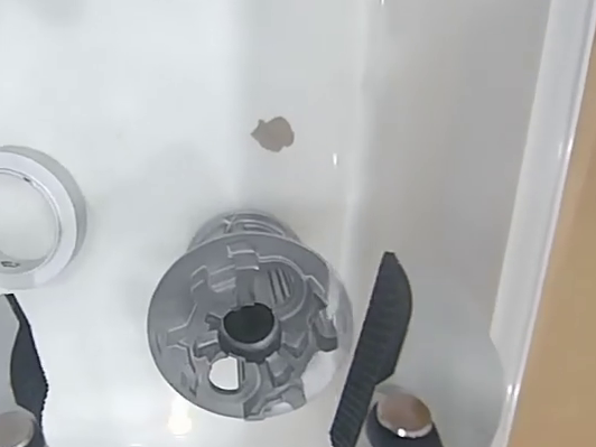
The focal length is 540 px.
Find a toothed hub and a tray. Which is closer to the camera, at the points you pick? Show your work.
Toothed hub: pixel (248, 348), depth ≈ 15.7 cm
Tray: pixel (561, 11), depth ≈ 9.4 cm
Depths: 9.4 < 15.7
Answer: tray
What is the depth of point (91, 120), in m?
0.192
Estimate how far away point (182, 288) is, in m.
0.158
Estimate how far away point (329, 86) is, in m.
0.185
